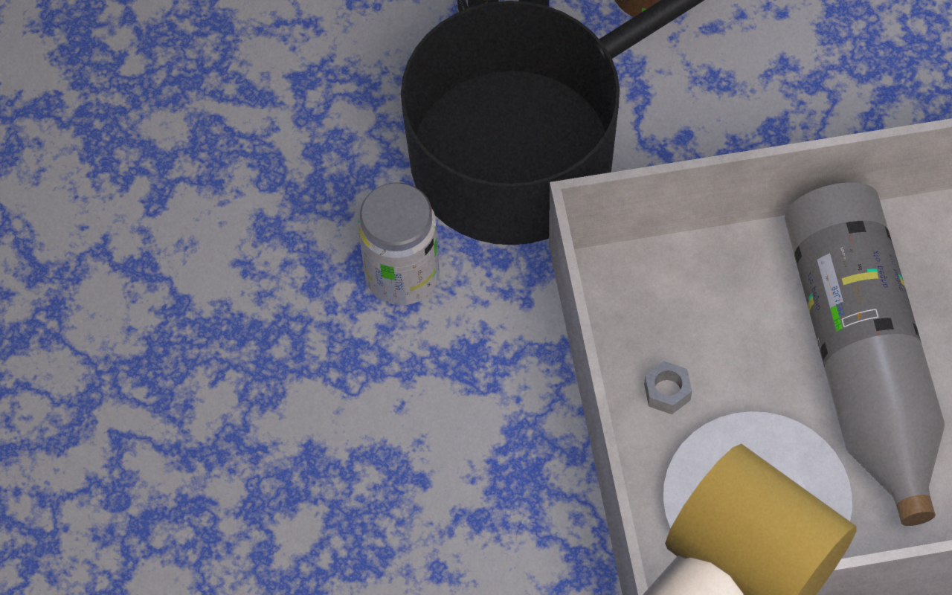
1. Which of the spot at (118, 154) and the spot at (681, 575) is the camera farther from?
the spot at (118, 154)
2. Please tell me the depth of the spot at (622, 412) as seen from the camera.
6.6 ft
3. How far from the camera would you say the jar at pixel (399, 243) is?
6.5 ft
